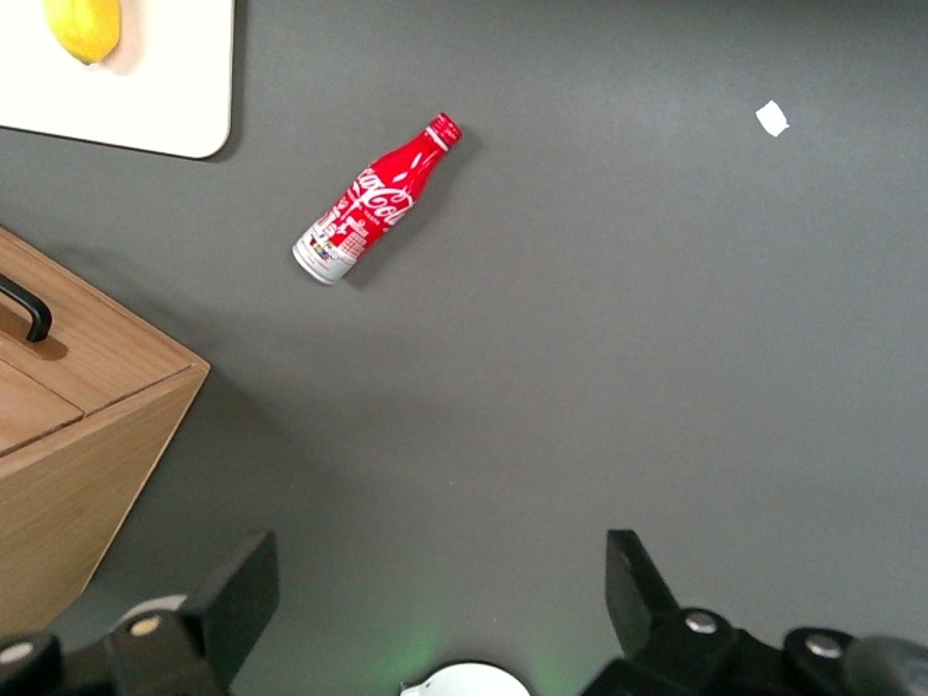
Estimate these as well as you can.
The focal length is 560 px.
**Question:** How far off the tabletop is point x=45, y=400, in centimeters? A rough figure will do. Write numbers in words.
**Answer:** eighteen centimetres

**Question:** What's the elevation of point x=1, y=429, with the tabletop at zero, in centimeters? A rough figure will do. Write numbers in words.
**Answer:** twenty-two centimetres

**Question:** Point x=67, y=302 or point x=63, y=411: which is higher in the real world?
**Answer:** point x=63, y=411

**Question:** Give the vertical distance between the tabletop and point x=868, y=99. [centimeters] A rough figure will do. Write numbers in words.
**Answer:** zero centimetres

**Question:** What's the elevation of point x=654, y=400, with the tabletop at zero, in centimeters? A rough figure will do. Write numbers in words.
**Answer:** zero centimetres

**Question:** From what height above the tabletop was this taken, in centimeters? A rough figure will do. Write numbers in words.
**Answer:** fifty-five centimetres

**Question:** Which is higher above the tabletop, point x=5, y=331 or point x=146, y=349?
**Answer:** point x=5, y=331

